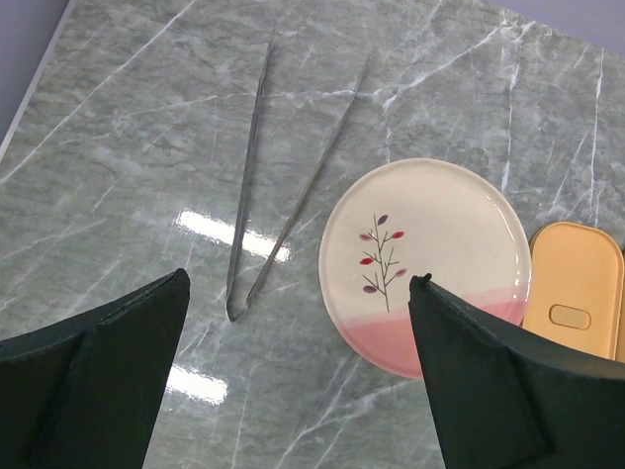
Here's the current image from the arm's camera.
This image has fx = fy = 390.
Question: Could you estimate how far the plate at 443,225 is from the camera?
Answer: 37.9 cm.

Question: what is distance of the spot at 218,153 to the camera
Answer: 37.1 cm.

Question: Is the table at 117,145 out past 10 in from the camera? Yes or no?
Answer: Yes.

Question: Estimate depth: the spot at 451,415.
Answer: 10.4 cm.

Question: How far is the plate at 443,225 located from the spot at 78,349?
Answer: 34.8 cm.

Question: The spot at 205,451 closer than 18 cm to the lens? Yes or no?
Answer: No.

